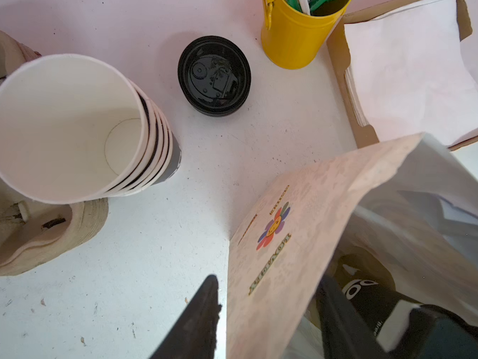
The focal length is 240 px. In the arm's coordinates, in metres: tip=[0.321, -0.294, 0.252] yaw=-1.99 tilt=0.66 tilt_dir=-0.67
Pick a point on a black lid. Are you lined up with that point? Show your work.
Black lid: pixel (213, 68)
Going straight down, the gripper lands at: (235, 225)
Offset right in the image ≈ -0.033 m
Offset up in the image ≈ 0.194 m
Image right, in the arm's axes = (cos(yaw), sin(yaw)) = (cos(-1.99), sin(-1.99)) = (-0.407, -0.913)
Image up, in the arm's axes = (-sin(yaw), cos(yaw)) = (0.913, -0.407)
Move = offset right × image right + offset up × image up = -0.033 × (-0.407, -0.913) + 0.194 × (0.913, -0.407) = (0.191, -0.049) m
Goal = tip + move = (0.321, -0.294) + (0.191, -0.049) = (0.512, -0.343) m
Length of the move = √(0.191² + (-0.049)²) = 0.197 m
Lined up (within 0.02 m)? 0.197 ≥ 0.02, so no
